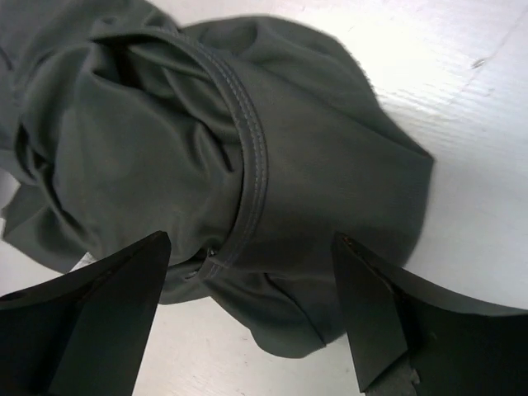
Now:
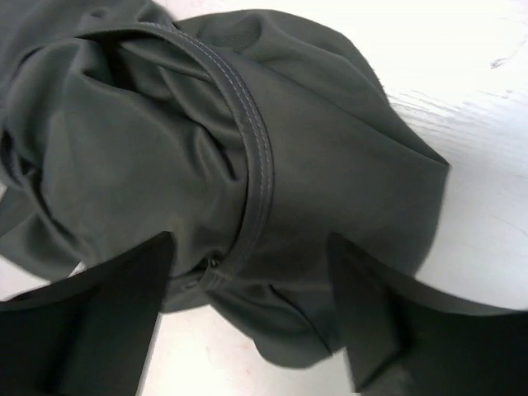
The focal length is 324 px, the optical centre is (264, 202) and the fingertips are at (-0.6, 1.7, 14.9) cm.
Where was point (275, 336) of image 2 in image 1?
[271, 326]
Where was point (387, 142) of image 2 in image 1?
[375, 137]
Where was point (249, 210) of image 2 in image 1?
[244, 202]
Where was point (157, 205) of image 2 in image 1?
[160, 195]
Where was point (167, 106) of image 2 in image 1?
[170, 103]
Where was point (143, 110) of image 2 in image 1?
[147, 108]
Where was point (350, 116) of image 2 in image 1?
[341, 114]
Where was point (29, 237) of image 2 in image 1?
[40, 228]
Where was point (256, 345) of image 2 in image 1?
[254, 336]
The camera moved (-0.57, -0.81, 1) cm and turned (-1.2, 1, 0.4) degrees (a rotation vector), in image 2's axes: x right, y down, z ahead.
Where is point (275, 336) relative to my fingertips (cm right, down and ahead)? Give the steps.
Same point in image 1: (271, 326)
Lens distortion: small
Corrected for the turn = (271, 326) rotated by (1.2, -1, -0.4) degrees = (266, 318)
Shift in y = 318 − 336 = -18 px
Pixels from centre = 318 − 202 = 116 px
Depth = (focal length × move down − pixels from centre × move ahead) / shift = (324 × (-0.81) − 116 × 1) / (-18) = (-262.44 − 116) / (-18) = -378.44 / (-18) = 21.0 cm
Right of the camera = (x − centre x) × depth / focal length = (275 − 264) × 21.0 / 324 = 0.7 cm
Down from the camera = (y − centre y) × depth / focal length = (336 − 202) × 21.0 / 324 = 8.7 cm
From the fingertips = (right, down, depth) − fingertips = (0.7, 8.7, 21.0) − (-0.6, 1.7, 14.9) = (1.3, 7.0, 6.1) cm
Would the fingertips close on that exact spot? no
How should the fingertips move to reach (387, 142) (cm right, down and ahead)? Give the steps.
Same point in image 1: (375, 137)
Lens distortion: small
Corrected for the turn = (375, 137) rotated by (1.2, -1, -0.4) degrees = (369, 130)
Shift in x = 369 − 387 = -18 px
Pixels from centre = 369 − 264 = 105 px
Depth = (focal length × move right − pixels from centre × move ahead) / shift = (324 × (-0.57) − 105 × 1) / (-18) = (-184.68 − 105) / (-18) = -289.68 / (-18) = 16.1 cm
Right of the camera = (x − centre x) × depth / focal length = (387 − 264) × 16.1 / 324 = 6.1 cm
Down from the camera = (y − centre y) × depth / focal length = (142 − 202) × 16.1 / 324 = -3.0 cm
From the fingertips = (right, down, depth) − fingertips = (6.1, -3.0, 16.1) − (-0.6, 1.7, 14.9) = (6.7, -4.7, 1.2) cm
Would the fingertips close on that exact spot? no
